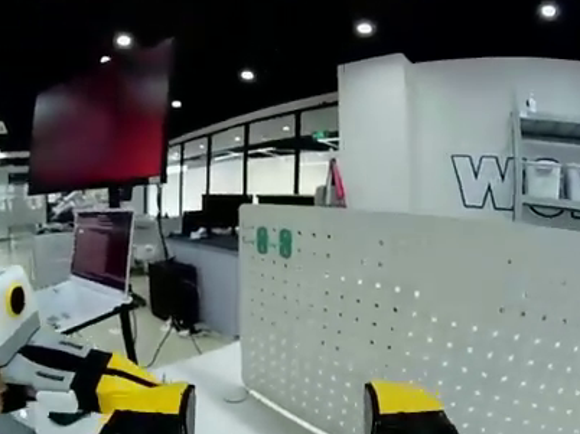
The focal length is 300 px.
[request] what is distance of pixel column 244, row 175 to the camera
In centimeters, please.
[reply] Around 482cm.
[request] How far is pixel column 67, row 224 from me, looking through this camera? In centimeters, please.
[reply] The camera is 368cm from pixel column 67, row 224.
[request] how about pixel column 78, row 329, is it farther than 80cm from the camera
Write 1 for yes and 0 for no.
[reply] 0
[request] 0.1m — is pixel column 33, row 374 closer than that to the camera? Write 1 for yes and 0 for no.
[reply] 0
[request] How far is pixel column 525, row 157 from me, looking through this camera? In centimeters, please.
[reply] Around 191cm.
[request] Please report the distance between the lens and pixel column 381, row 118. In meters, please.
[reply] 2.59m.
